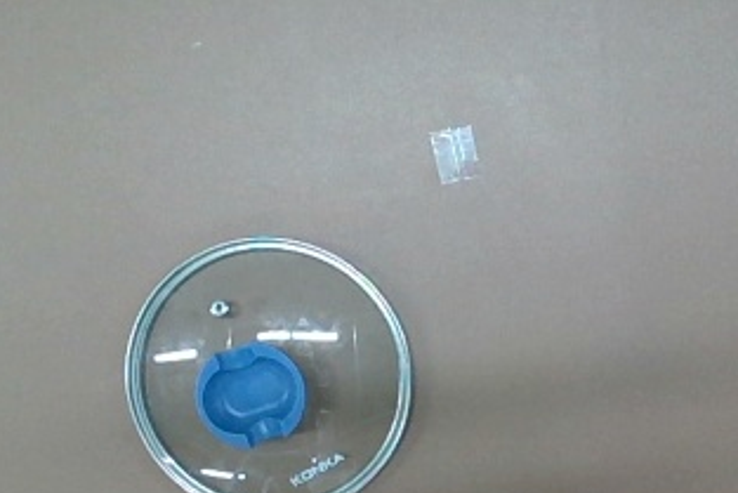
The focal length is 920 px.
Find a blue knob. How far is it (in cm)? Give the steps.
Position in the image: (253, 392)
Opposite edges: (198, 409), (305, 382)
Size in the image = sqrt((305 - 198)^2 + (409 - 382)^2) = 110 px
True size: about 6.5 cm
Distance from the camera = focal length * true size / size in the image = 920 * 6.5 / 110 = 54.4 cm
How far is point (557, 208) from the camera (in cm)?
53.1
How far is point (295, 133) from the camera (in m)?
0.523
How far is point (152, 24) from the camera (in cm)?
51.2
